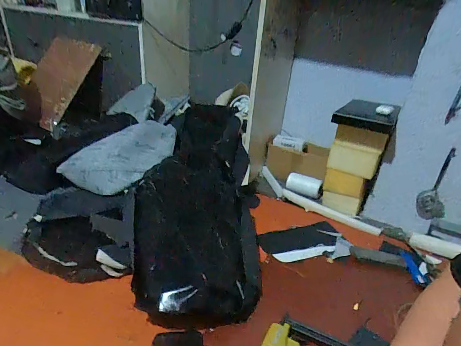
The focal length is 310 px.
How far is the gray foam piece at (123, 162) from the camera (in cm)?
102.9
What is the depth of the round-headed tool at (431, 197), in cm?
92.2
